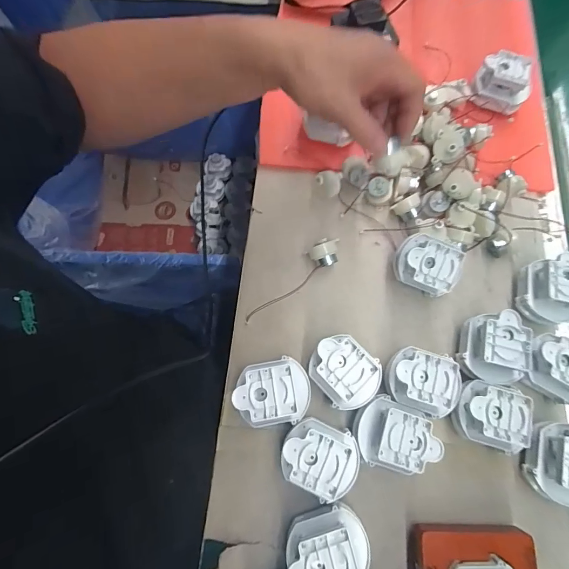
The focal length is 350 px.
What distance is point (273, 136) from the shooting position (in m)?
0.430

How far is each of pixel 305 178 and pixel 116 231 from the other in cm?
65.9

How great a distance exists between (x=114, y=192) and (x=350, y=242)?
77.8 cm

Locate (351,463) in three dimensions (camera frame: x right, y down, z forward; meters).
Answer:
(0.061, 0.162, 0.316)

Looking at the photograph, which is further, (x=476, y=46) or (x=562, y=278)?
(x=476, y=46)

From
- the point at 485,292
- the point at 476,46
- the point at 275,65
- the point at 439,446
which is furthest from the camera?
the point at 476,46

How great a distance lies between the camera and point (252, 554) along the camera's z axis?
323 mm

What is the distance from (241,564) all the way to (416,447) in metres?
0.190

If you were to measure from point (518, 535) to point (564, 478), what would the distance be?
6.5 cm

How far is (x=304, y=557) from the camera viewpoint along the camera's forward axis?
283mm

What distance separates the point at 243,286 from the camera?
39.7cm

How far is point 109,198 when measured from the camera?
0.938 metres

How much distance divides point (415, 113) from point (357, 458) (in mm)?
312

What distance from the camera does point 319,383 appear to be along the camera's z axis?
1.137ft

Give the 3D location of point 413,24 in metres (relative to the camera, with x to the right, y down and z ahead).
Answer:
(0.192, -0.388, 0.500)

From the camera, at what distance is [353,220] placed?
0.417m

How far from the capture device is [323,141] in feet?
1.398

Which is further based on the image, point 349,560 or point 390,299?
point 390,299

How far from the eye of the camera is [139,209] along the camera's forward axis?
0.921m

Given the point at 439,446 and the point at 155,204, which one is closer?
the point at 439,446

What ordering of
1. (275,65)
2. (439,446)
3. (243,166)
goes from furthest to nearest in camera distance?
(243,166) → (439,446) → (275,65)

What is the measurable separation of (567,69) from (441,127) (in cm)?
110.1

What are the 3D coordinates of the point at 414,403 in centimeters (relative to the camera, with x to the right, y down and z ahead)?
(12.7, 11.5, 33.4)
